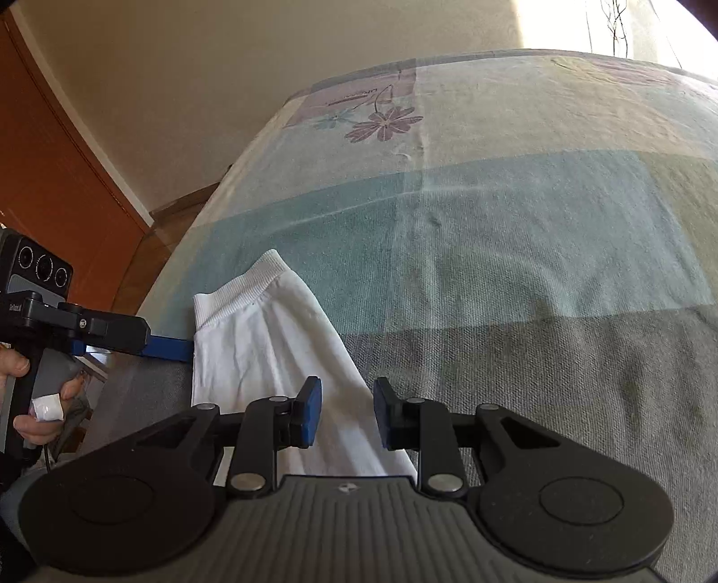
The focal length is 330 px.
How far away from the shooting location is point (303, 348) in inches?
7.99

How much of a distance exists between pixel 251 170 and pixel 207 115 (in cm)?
120.9

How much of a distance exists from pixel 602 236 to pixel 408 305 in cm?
14.5

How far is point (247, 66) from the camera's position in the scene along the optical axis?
1.074 m

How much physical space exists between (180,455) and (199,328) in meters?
0.198

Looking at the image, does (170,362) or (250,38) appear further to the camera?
(250,38)

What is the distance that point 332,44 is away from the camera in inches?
38.18

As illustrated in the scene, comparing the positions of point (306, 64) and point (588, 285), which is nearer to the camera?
point (588, 285)

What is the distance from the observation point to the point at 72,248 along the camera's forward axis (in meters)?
1.326

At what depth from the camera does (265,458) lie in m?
0.065

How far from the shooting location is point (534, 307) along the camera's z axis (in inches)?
6.54

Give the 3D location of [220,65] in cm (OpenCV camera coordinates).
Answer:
(-54.5, -103.4, 107.0)

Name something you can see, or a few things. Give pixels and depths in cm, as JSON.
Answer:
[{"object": "white sleeve", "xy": [269, 350], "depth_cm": 21.0}, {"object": "bed", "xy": [516, 233], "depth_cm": 20.0}]

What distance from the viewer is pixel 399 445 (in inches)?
3.71

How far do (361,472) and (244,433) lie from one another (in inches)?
3.51

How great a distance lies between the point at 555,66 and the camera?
378 mm

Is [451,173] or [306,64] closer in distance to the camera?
[451,173]

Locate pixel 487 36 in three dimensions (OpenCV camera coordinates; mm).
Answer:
(499, -974, 820)
